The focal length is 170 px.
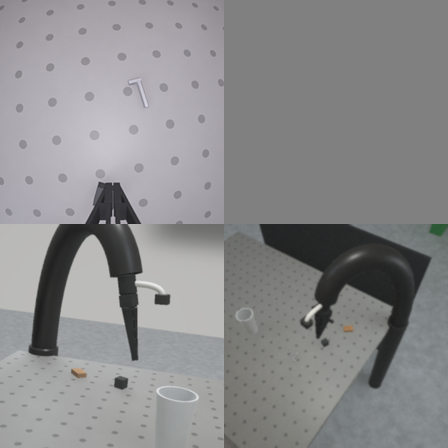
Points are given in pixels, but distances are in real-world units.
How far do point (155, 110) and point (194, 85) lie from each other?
0.070m

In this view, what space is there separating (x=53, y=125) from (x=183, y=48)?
0.684 feet

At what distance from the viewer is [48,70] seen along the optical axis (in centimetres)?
21.8

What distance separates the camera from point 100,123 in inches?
8.34

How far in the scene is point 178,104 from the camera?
21.8 cm

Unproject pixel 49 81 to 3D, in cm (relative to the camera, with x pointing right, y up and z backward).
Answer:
(-8.2, 4.0, -21.7)

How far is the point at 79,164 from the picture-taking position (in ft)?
0.673

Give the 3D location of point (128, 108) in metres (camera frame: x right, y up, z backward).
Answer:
(0.021, 0.004, -0.215)

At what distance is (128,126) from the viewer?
0.213 m

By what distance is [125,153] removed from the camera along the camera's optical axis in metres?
0.208

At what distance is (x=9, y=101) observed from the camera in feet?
0.695

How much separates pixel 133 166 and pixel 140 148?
2.5 centimetres

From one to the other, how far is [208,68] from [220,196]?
0.637ft

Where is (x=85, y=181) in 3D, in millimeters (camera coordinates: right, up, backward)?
(-33, -86, -203)

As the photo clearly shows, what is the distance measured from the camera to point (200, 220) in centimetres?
19.9

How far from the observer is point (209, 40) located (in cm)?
23.3
